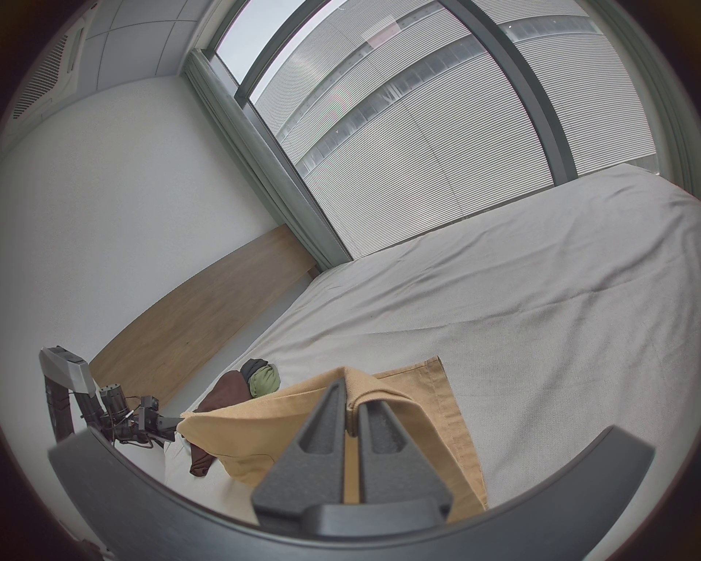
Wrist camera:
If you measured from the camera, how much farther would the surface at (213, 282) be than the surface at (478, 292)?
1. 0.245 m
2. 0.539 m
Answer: 2. 0.539 m
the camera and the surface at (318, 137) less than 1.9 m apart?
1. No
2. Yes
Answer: 2. Yes
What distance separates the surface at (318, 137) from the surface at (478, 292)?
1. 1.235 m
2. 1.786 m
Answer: 1. 1.235 m
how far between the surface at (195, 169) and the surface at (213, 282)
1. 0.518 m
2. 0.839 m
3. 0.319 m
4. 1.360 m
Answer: 2. 0.839 m
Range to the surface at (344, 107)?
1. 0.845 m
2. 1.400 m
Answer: 1. 0.845 m
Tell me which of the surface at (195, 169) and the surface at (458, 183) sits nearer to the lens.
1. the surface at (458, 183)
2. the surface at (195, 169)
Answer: 1. the surface at (458, 183)
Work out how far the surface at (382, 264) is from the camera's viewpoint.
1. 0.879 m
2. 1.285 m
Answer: 1. 0.879 m
